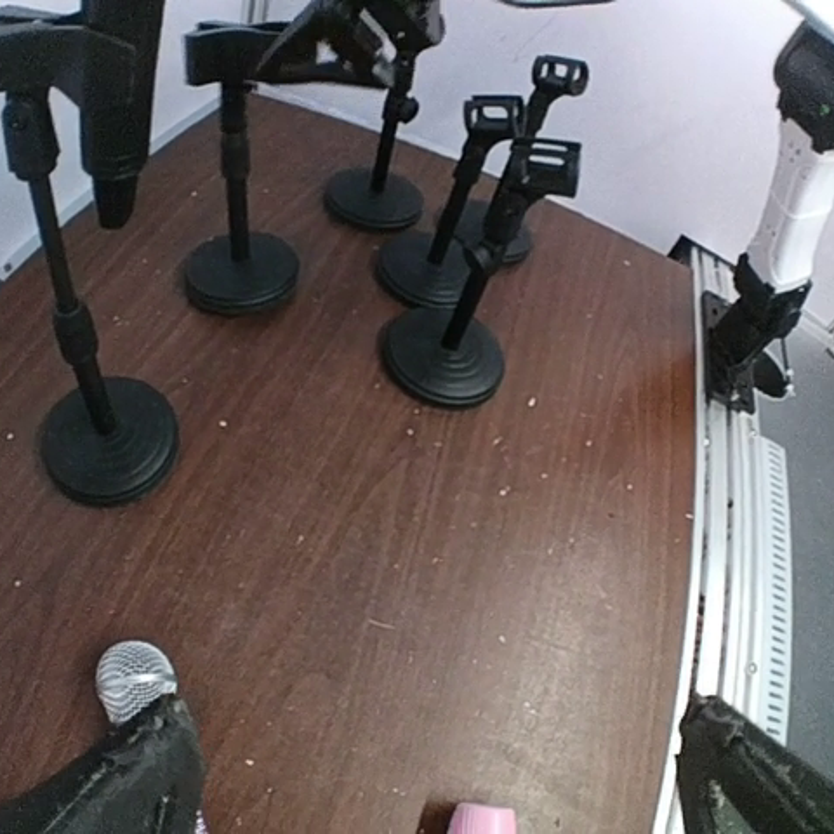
Which side should I shove the microphone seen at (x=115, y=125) from, left or right, so it slides out of the frame across the closer side edge? Answer: Right
Measuring x from the photo's centre, increasing to the left, is the microphone's horizontal error negative or positive? Answer: Positive
